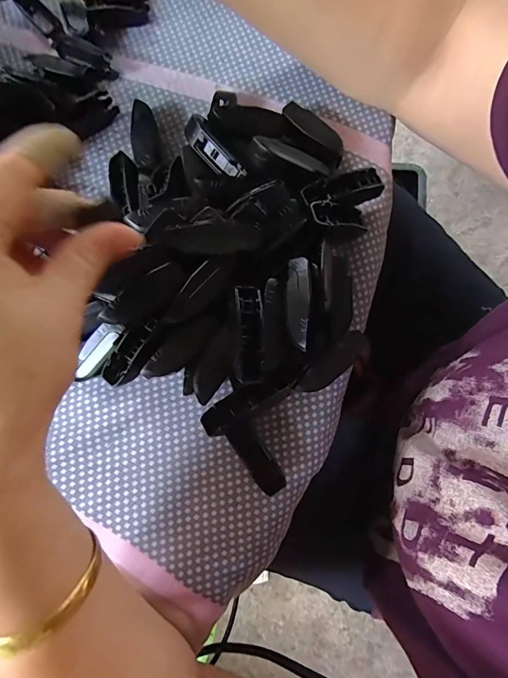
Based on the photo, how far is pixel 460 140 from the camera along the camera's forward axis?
270 millimetres

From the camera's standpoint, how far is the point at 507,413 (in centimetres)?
24.3

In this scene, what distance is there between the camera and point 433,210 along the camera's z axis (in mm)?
1069

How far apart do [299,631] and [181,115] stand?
1117 millimetres

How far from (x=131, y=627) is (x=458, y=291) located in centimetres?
53.2

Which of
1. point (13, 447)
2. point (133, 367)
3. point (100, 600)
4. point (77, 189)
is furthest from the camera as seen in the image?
point (77, 189)

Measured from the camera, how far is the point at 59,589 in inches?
6.15

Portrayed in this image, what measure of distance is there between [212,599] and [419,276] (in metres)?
0.484

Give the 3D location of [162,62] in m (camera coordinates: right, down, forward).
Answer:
(-0.072, -0.218, 0.308)

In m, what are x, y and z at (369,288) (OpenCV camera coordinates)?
(0.081, -0.035, 0.273)

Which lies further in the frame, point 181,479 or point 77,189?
point 77,189

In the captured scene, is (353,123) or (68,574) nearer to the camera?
(68,574)

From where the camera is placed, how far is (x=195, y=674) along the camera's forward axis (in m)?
0.217

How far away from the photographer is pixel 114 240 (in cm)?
16.8

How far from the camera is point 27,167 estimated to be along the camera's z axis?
147 mm

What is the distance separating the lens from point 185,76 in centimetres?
30.5

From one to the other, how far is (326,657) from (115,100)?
1.174 meters

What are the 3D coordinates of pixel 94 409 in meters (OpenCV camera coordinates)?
(-0.105, 0.046, 0.257)

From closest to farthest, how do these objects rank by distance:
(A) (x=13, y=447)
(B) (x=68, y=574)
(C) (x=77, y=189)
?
(A) (x=13, y=447)
(B) (x=68, y=574)
(C) (x=77, y=189)

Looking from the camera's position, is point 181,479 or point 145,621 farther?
point 181,479

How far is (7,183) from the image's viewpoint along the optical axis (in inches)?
5.53

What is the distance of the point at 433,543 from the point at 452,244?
0.431 metres

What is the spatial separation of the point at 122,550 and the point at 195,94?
324mm
